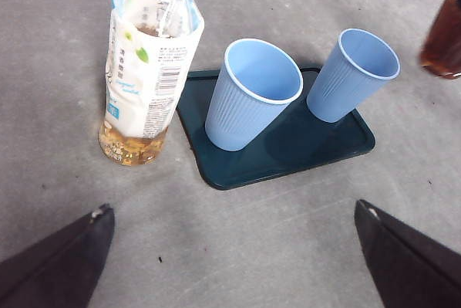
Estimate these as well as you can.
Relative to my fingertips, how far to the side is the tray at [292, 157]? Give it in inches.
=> right by 3 inches
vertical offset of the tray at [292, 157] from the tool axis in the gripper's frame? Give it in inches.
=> down by 5 inches
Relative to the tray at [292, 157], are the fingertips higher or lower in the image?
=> lower
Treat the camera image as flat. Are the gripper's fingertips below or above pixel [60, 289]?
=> above
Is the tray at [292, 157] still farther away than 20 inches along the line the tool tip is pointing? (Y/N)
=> N
